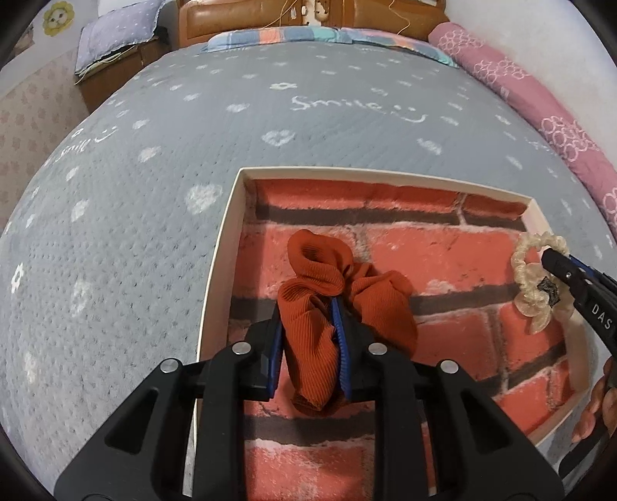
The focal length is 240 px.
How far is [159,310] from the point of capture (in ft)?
0.48

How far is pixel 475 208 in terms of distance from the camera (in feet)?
0.68

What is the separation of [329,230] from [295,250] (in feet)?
0.22

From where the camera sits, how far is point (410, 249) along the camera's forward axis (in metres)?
0.18

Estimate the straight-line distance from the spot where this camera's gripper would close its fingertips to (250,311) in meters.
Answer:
0.04

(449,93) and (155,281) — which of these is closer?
(155,281)

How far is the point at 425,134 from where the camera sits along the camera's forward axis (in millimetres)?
300

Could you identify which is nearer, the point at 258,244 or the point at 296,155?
the point at 258,244

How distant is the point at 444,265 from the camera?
17.2 cm

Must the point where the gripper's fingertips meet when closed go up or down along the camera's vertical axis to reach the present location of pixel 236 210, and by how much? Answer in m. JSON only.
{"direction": "up", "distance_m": 0.061}

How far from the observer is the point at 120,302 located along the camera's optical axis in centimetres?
14.6

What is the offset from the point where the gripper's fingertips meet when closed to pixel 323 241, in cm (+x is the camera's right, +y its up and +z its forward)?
(0.9, 3.7, 0.2)

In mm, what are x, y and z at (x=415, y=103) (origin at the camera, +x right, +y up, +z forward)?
(211, 280, 377)

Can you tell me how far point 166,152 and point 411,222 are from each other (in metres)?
0.30

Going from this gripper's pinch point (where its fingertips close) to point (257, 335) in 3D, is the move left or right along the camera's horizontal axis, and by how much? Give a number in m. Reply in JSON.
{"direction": "left", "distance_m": 0.019}

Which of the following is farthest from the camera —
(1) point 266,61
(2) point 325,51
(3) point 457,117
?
(2) point 325,51

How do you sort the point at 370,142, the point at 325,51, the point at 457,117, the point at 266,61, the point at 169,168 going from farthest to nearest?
the point at 325,51, the point at 266,61, the point at 457,117, the point at 370,142, the point at 169,168

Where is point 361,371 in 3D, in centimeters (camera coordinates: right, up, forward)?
(1.7, -4.0, 6.7)

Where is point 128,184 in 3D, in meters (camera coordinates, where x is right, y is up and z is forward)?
(-0.221, 0.075, 0.225)

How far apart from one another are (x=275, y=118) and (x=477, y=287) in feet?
1.04

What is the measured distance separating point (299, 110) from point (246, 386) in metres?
0.35

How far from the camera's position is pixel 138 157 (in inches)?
10.10

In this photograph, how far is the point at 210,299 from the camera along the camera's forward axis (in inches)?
4.79

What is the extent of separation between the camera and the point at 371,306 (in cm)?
10.2

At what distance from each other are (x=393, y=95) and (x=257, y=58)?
47.0 cm

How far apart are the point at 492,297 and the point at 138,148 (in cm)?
46.9

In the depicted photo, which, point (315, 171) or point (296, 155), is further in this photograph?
point (296, 155)
